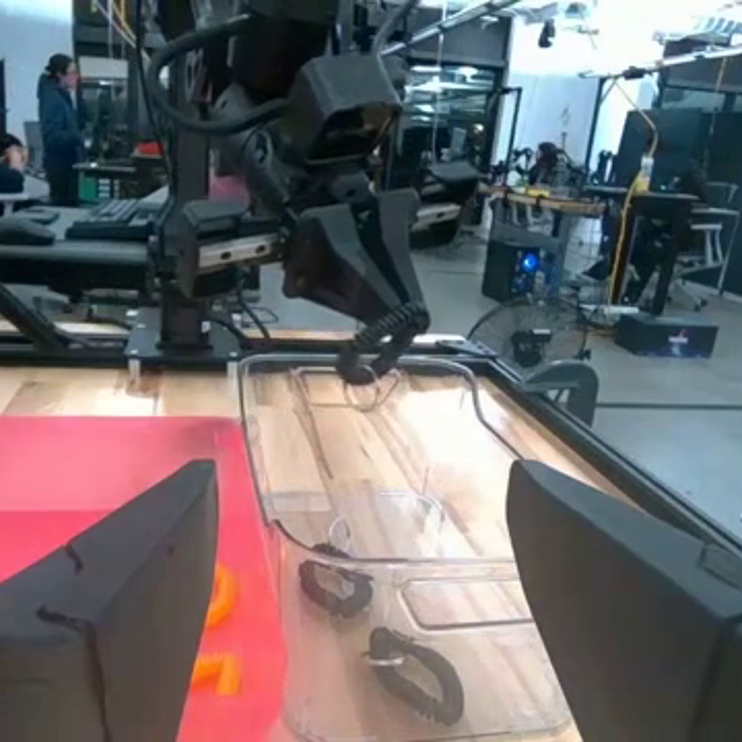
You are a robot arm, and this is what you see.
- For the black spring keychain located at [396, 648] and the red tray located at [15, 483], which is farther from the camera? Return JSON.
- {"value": "red tray"}
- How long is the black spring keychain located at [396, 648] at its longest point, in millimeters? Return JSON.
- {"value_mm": 57}
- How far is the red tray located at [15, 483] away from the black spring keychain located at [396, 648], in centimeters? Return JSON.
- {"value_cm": 26.8}
